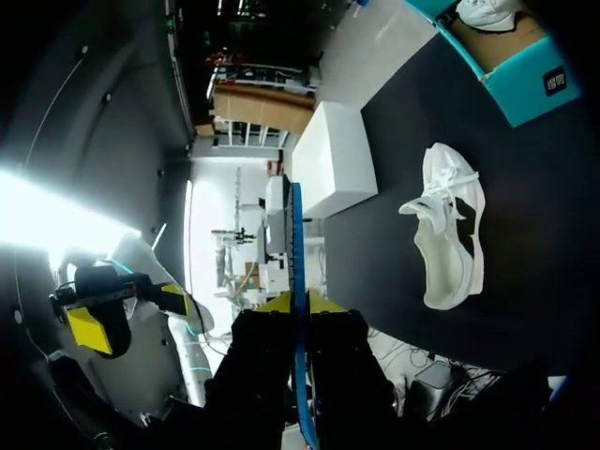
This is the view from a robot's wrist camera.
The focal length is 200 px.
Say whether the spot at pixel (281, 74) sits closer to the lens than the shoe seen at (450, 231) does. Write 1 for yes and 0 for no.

0

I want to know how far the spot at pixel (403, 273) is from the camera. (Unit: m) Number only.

0.428

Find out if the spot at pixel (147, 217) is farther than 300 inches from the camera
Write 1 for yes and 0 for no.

0

